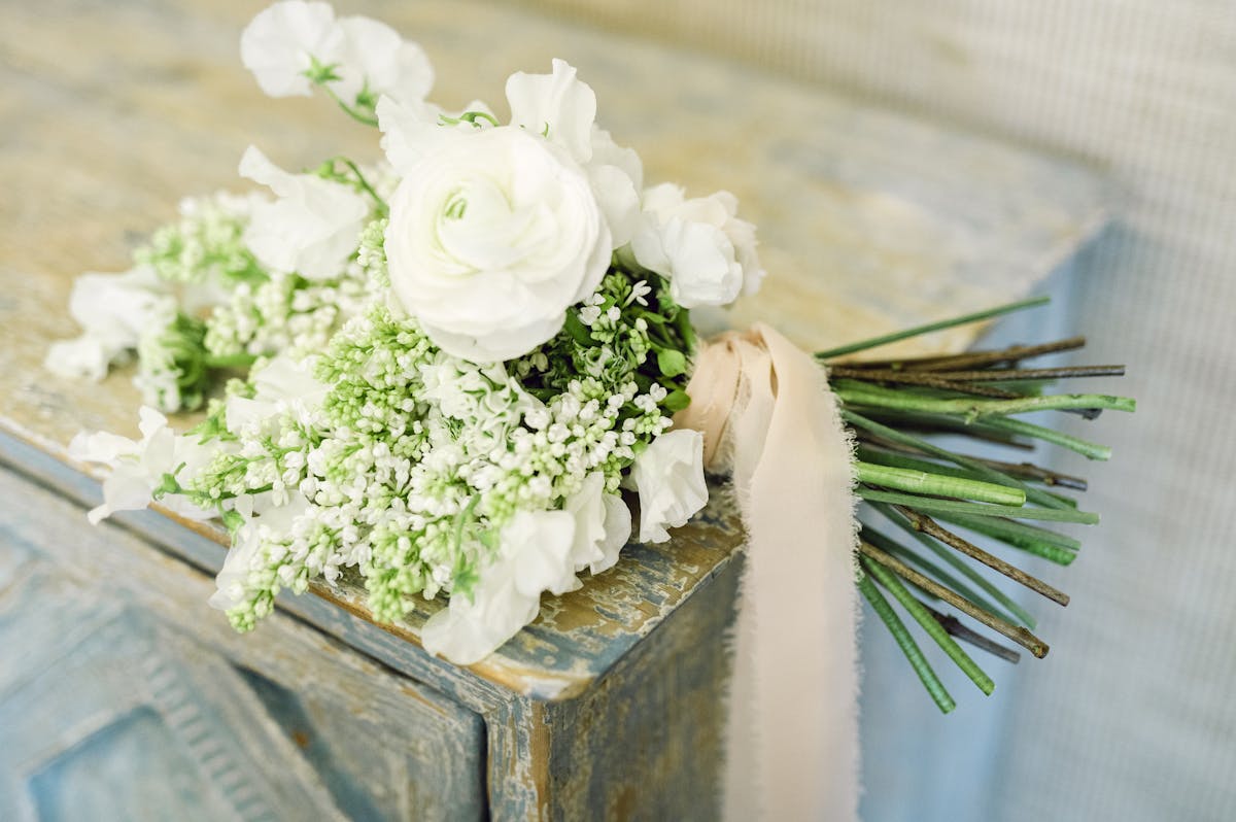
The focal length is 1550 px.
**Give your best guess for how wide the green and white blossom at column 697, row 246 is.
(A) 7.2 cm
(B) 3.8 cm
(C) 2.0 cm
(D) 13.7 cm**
B

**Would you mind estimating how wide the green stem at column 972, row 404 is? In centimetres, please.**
0.5 cm

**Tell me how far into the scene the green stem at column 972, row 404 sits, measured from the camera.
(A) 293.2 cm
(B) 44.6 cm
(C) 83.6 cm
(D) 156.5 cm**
B

